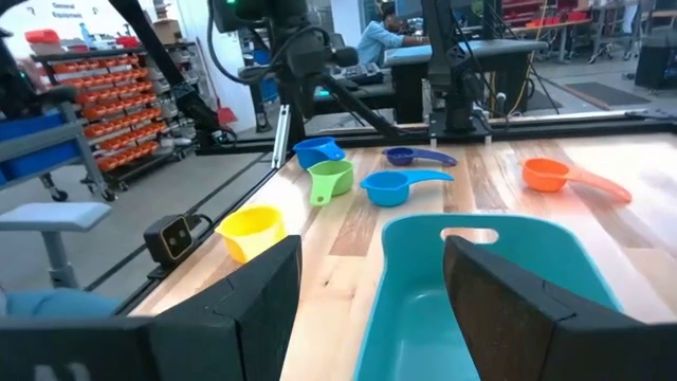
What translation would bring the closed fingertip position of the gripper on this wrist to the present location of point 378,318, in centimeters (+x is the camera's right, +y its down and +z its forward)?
(1.4, 7.2, 13.5)

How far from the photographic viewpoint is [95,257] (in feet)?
6.338

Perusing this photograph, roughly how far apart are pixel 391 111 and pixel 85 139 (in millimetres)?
2663

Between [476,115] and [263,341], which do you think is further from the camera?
[476,115]

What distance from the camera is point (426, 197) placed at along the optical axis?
20.01 inches

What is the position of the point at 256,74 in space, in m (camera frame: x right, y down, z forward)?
(-0.130, -0.175, 0.506)

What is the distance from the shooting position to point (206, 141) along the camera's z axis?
89.5cm

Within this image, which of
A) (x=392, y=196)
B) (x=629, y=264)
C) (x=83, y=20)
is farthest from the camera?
(x=83, y=20)

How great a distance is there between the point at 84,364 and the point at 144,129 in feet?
12.739

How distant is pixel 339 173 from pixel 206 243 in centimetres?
24.2

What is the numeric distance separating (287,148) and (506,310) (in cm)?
72.8

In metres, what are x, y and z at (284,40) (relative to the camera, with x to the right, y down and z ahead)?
(-0.089, -0.225, 0.504)

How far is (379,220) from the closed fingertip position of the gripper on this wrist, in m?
0.355

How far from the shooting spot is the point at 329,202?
0.532m

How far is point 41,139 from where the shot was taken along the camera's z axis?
239.9 cm

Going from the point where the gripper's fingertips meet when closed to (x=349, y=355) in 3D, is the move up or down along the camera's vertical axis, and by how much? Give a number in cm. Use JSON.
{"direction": "down", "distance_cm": 11.1}

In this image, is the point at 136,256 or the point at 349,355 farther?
the point at 136,256

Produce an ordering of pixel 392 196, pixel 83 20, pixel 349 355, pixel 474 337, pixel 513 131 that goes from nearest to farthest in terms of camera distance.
pixel 474 337 < pixel 349 355 < pixel 392 196 < pixel 513 131 < pixel 83 20

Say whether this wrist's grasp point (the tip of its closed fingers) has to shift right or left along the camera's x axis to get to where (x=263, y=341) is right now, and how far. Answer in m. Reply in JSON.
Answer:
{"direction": "left", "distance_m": 0.027}

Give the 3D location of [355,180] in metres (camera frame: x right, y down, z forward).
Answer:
(0.022, -0.020, 0.601)

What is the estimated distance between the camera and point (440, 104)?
0.811 m

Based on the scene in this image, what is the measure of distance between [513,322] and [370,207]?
42.7cm

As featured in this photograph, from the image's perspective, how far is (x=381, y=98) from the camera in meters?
1.228

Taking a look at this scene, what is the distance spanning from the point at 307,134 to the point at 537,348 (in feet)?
2.569

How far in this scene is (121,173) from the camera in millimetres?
3100

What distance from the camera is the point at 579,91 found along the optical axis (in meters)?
3.248

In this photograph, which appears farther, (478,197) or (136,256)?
(136,256)
